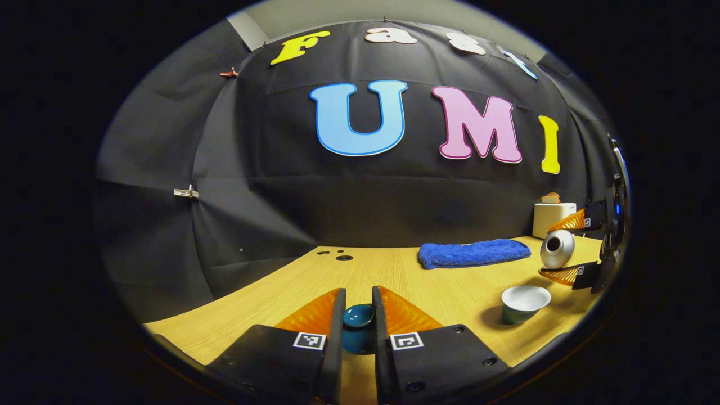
point 277,140 / point 271,141 distance (cm) = 2.6
depth order point 451,127 vs point 277,140 - farther = point 277,140
point 271,141 z-depth (cm) = 58.5
point 458,116 camera distance (cm) = 48.4
